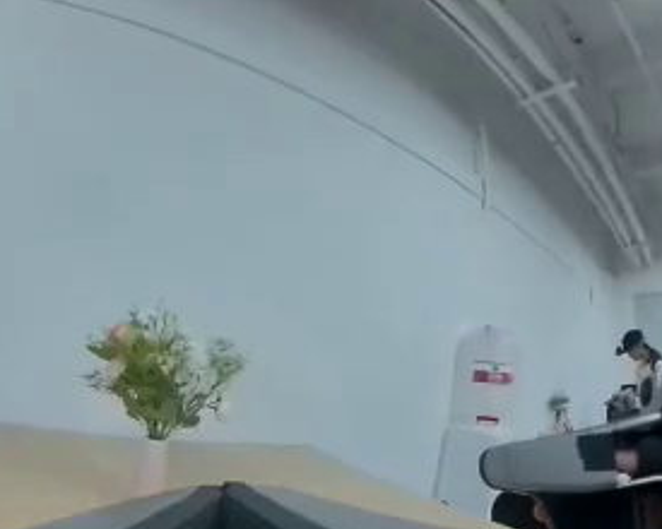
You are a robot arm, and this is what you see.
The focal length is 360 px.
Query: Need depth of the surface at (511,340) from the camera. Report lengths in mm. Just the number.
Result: 1791
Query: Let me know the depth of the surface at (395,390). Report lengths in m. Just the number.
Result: 1.533
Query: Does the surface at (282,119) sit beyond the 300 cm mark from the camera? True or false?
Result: False
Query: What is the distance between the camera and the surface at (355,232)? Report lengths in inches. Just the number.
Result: 59.6
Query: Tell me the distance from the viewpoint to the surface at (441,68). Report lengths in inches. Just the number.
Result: 92.4
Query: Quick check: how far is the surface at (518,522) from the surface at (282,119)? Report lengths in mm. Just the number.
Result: 1559
